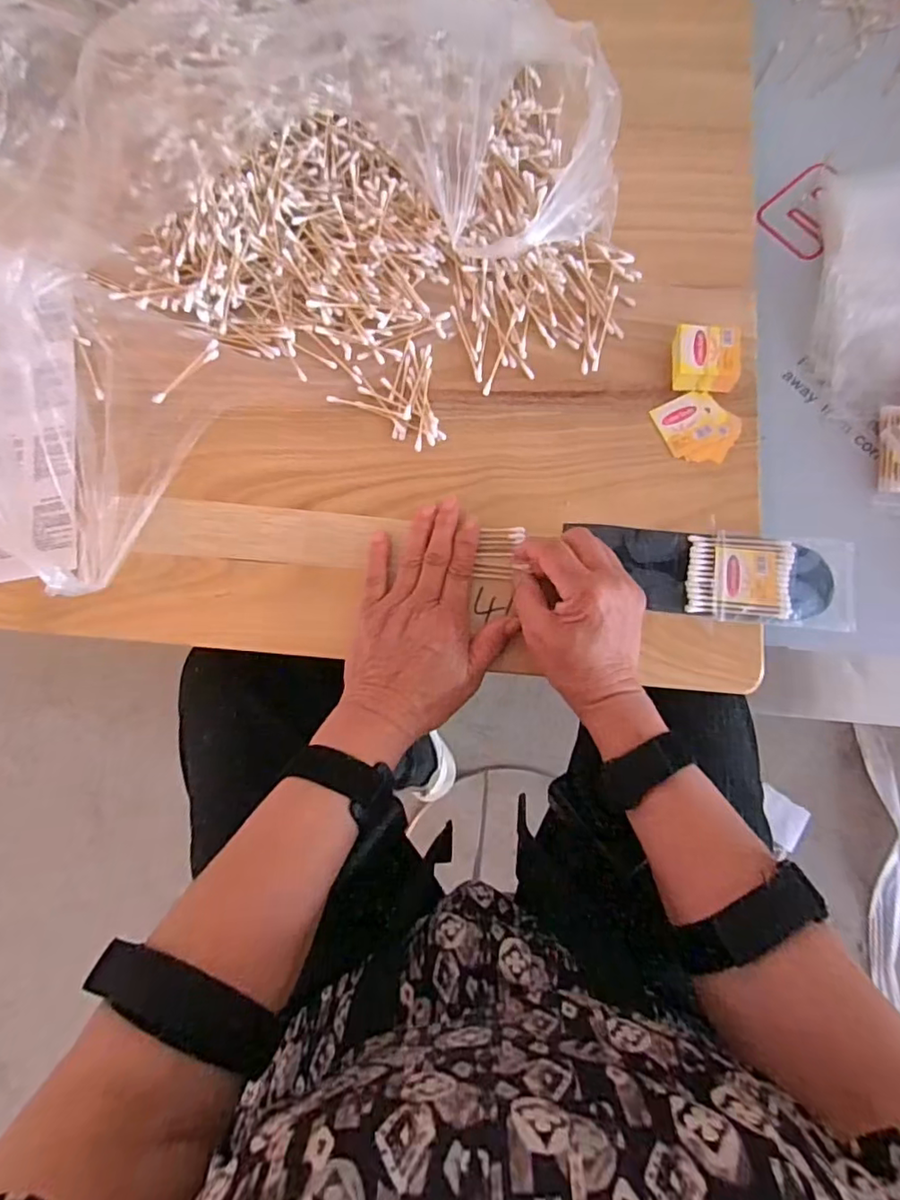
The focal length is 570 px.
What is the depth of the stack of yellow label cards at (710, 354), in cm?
44.1
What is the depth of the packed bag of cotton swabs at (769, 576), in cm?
41.6
